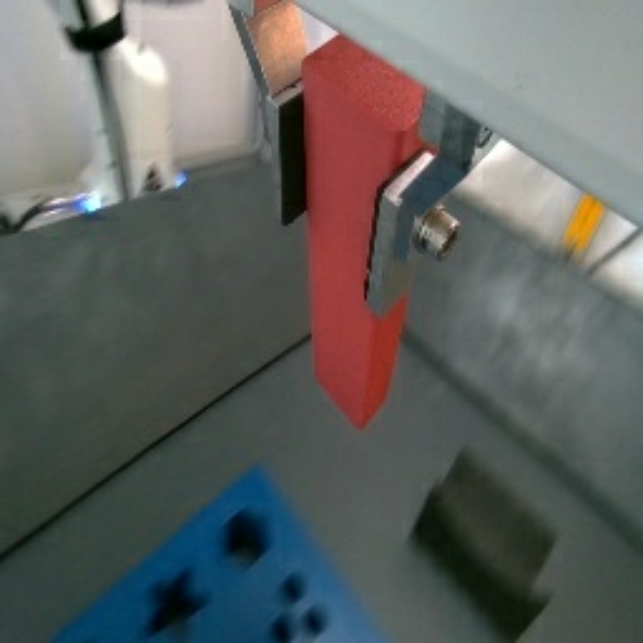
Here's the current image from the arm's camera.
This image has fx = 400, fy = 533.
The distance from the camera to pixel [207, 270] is 50.5 centimeters.
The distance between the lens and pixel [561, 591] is 42.9 centimeters.
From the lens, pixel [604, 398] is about 52.7 centimeters away.
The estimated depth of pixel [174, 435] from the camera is 46.7 centimeters.
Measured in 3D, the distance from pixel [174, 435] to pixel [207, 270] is 15.9 centimeters.
